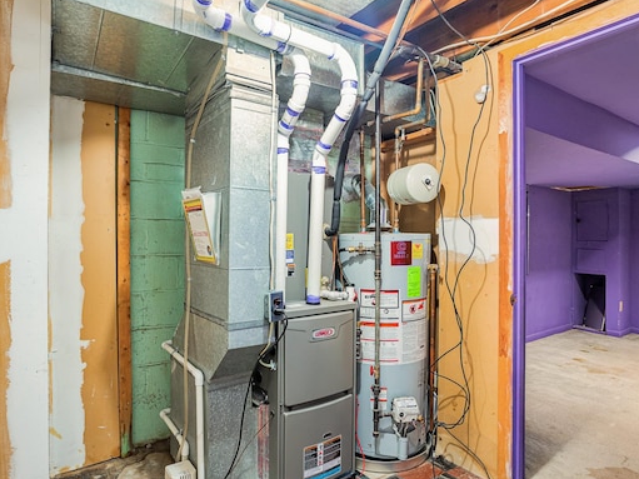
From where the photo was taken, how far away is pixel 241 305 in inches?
69.0

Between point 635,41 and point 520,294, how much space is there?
55.6 inches

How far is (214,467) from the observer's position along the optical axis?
1839 millimetres

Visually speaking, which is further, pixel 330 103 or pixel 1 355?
pixel 330 103

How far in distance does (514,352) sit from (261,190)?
1.60m

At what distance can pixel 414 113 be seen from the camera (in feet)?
8.15

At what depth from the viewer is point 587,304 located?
623 cm

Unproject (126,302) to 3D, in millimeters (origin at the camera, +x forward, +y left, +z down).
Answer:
(2257, 1206, 391)

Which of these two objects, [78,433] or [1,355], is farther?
[78,433]

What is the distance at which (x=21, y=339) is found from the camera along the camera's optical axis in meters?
1.34

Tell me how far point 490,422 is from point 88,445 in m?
2.34

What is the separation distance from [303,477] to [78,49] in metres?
2.33

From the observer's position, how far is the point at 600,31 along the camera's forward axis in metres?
1.81

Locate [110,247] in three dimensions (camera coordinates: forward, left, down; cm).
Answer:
(222, 129, 5)

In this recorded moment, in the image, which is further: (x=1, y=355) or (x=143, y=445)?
(x=143, y=445)

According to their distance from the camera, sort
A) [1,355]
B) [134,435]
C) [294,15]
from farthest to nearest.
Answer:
1. [134,435]
2. [294,15]
3. [1,355]

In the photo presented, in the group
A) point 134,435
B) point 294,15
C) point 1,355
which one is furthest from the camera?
point 134,435

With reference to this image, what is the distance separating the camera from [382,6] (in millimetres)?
2263

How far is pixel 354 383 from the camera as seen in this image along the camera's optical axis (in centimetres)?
214

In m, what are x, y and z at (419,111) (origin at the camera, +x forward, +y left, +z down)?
(2.55, -0.65, -0.84)

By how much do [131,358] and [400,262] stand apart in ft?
5.83

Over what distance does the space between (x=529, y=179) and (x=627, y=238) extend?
84.7 inches

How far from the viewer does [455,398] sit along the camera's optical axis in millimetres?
2394
